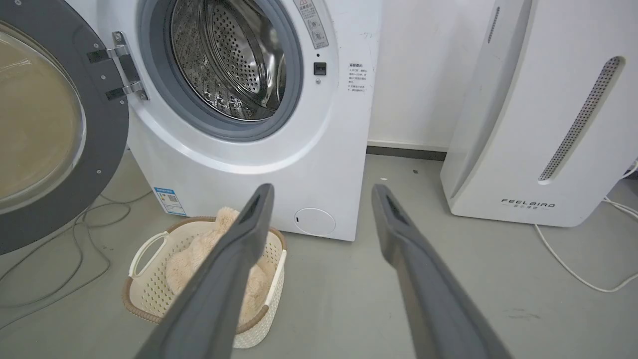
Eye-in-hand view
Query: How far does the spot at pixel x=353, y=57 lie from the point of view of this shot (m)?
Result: ~0.398 m
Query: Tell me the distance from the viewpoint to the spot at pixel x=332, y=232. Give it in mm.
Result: ~675 mm
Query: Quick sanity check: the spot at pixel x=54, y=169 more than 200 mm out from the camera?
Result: yes
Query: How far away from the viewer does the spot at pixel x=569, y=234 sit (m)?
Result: ~0.702 m
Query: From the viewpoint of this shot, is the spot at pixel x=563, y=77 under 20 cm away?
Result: no
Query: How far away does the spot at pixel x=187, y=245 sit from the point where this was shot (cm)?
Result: ~59.4 cm
